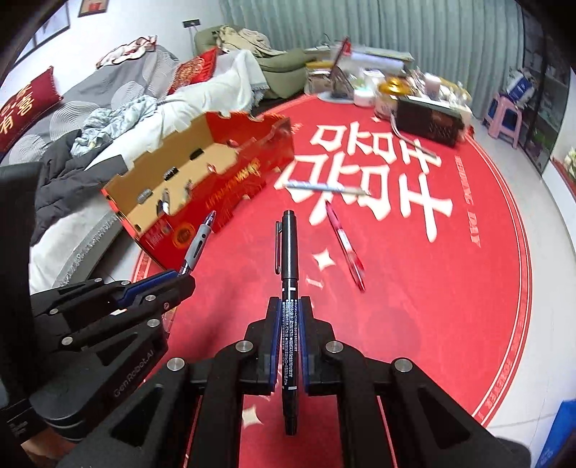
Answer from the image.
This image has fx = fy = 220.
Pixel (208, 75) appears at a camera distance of 1.10m.
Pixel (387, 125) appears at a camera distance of 0.45m.
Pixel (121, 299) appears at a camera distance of 0.11m.
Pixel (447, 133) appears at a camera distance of 0.36m.
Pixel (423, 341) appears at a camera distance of 0.18m.
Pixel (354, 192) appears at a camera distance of 0.31m.
